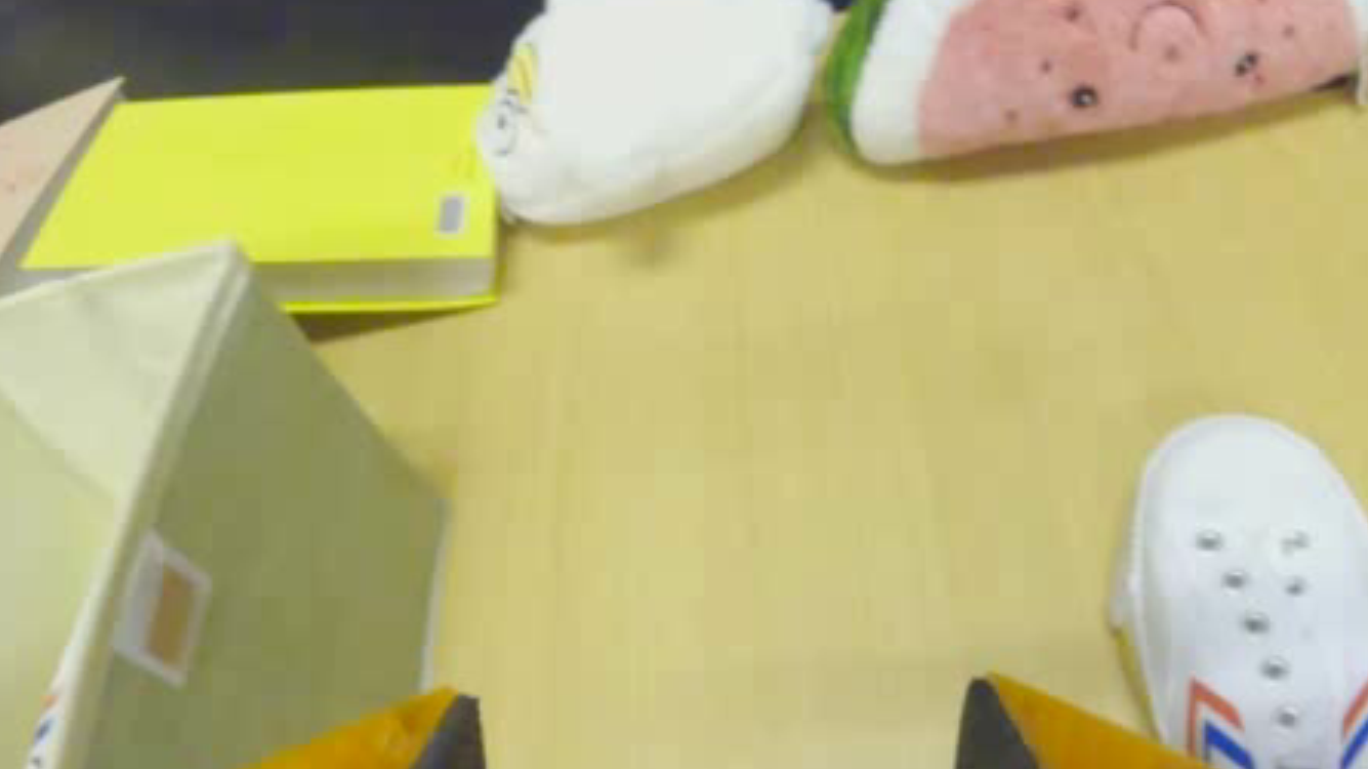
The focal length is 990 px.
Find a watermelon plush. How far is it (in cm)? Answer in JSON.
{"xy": [1114, 7], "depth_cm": 41.7}
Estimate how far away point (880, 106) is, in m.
0.47
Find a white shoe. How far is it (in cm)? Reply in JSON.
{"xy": [1265, 592], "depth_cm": 24.4}
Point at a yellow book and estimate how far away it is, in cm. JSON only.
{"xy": [272, 186], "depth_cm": 49.9}
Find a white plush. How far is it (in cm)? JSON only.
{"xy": [653, 75], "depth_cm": 46.0}
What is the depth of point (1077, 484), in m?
0.35
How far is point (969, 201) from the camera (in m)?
0.48
